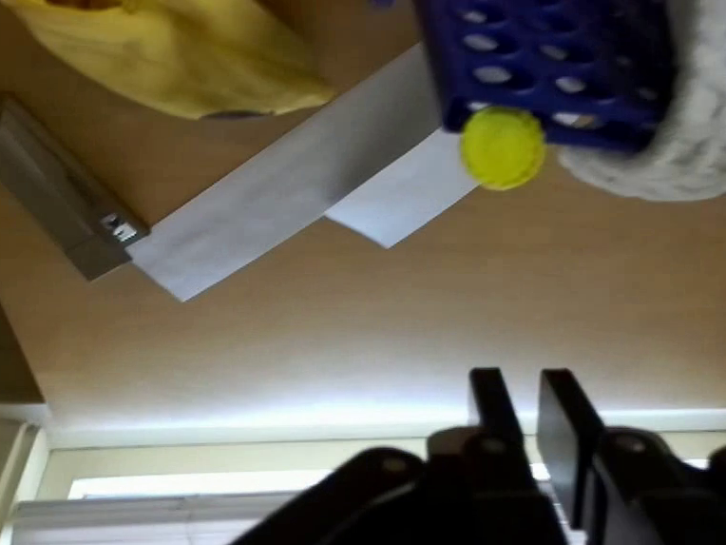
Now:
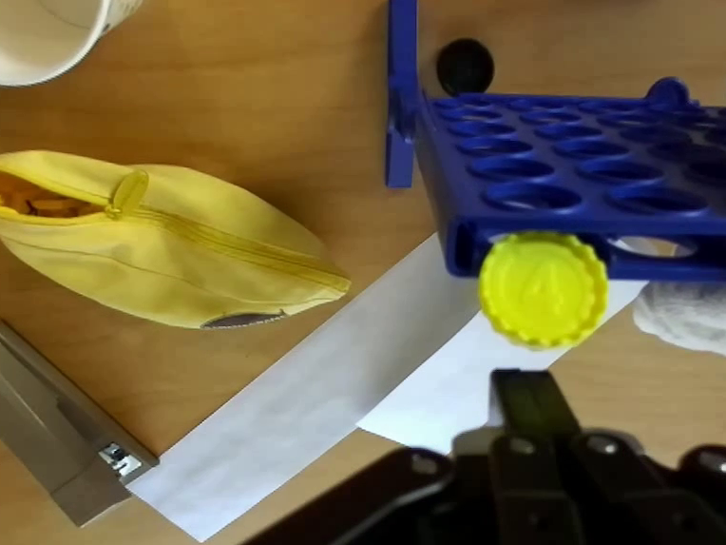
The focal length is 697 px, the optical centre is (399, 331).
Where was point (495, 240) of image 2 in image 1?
[475, 109]
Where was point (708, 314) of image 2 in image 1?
[605, 166]
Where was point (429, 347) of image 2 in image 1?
[392, 152]
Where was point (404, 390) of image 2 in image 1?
[367, 187]
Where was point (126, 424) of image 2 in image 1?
[122, 197]
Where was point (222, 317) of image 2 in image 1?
[220, 111]
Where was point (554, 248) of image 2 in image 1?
[513, 119]
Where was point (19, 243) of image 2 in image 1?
[42, 30]
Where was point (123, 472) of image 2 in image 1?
[120, 238]
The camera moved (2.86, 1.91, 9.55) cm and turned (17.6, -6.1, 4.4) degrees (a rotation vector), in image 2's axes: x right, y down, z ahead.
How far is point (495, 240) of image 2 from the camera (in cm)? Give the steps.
Match in image 1: (475, 109)
Lens distortion: small
Corrected for the turn = (475, 109) rotated by (-17.6, 6.1, -4.4) degrees = (537, 321)
Parallax in y = 321 − 240 = 81 px
Pixels from centre = 321 − 331 = -10 px
Depth = (focal length × move down − pixels from centre × move ahead) / parallax = (697 × 1.91 − (-10) × 9.55) / 81 = (1331.27 − (-95.5)) / 81 = 1426.77 / 81 = 17.6 cm
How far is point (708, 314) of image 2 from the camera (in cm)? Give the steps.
Match in image 1: (605, 166)
Lens distortion: small
Corrected for the turn = (605, 166) rotated by (-17.6, 6.1, -4.4) degrees = (677, 363)
Parallax in y = 363 − 314 = 49 px
Pixels from centre = 363 − 331 = 32 px
Depth = (focal length × move down − pixels from centre × move ahead) / parallax = (697 × 1.91 − 32 × 9.55) / 49 = (1331.27 − 305.6) / 49 = 1025.67 / 49 = 20.9 cm
